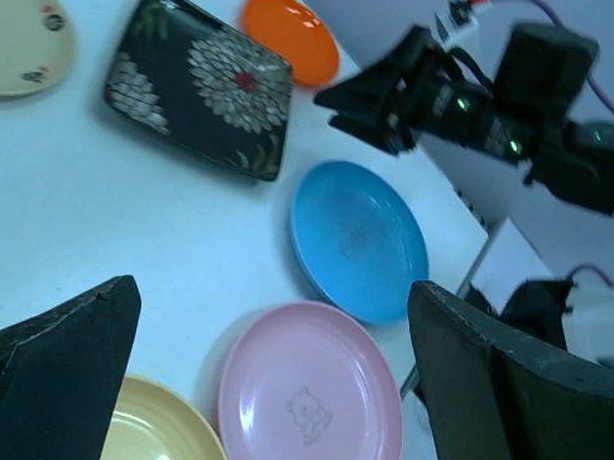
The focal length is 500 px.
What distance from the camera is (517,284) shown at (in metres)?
0.75

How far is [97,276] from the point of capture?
0.40 metres

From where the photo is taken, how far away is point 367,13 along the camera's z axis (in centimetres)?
75.6

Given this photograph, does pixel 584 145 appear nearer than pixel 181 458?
No

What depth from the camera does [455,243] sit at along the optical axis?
71.0 cm

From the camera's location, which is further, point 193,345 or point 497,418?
point 193,345

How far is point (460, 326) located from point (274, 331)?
0.37m

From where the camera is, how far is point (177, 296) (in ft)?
1.41

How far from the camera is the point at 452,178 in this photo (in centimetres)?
81.8

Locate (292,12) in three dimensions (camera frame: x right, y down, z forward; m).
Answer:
(-0.020, -0.302, 0.687)

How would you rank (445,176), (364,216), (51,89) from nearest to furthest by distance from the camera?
(51,89), (364,216), (445,176)

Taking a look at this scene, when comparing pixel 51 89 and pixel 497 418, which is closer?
pixel 497 418

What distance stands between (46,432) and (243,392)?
0.34 meters

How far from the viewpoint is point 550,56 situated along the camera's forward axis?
0.39m

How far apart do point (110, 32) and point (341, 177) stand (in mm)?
299

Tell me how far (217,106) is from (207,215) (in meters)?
0.13

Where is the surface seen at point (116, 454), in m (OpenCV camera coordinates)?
(-0.137, 0.161, 0.348)

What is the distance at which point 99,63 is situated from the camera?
1.575ft

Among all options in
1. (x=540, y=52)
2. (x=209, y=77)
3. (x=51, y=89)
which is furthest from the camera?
(x=209, y=77)

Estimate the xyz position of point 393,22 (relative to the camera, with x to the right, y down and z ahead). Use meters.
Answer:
(0.128, -0.309, 0.742)

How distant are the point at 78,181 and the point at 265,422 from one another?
26.3cm

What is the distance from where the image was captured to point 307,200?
0.56m

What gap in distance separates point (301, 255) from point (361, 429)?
178mm
